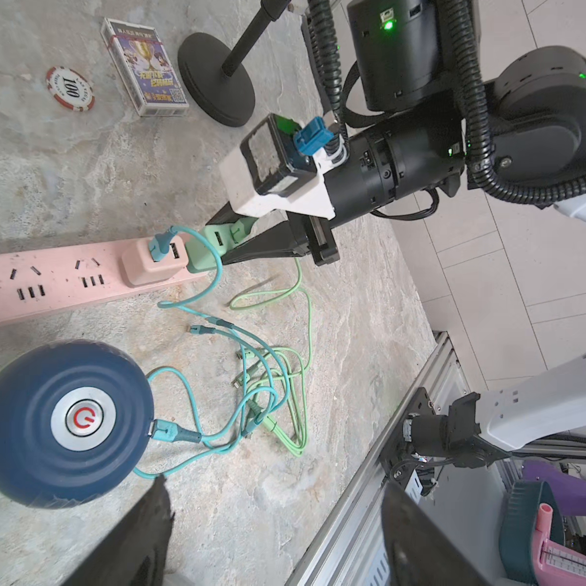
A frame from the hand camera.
(1) Compute the x-y correction (tool frame, no approach) needed to point the gripper at the poker chip at [68, 86]. (Unit: inches)
Solution: Left: 8 inches, then up: 5 inches.
(2) How far forward along the gripper's axis does the poker chip at [68, 86] sit relative to the gripper's fingertips in inches?
Solution: Around 12 inches.
